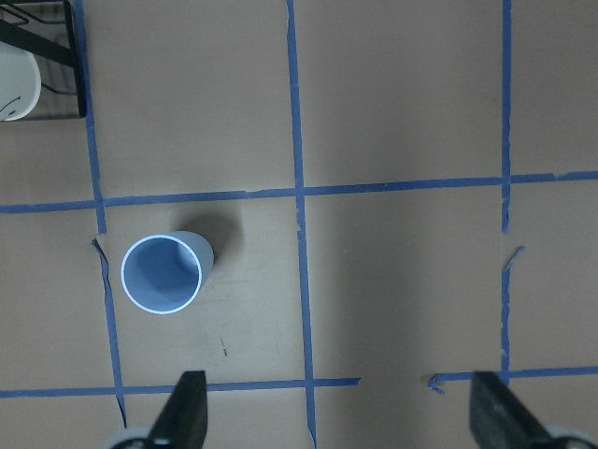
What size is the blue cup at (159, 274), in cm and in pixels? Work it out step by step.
Real span ≈ 8.8 cm
Opposite edges: (121, 280), (211, 266)
Span in the image = √((211 - 121)² + (280 - 266)²) = 91 px
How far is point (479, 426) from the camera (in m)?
0.138
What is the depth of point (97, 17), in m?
0.460
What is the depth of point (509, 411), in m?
0.119
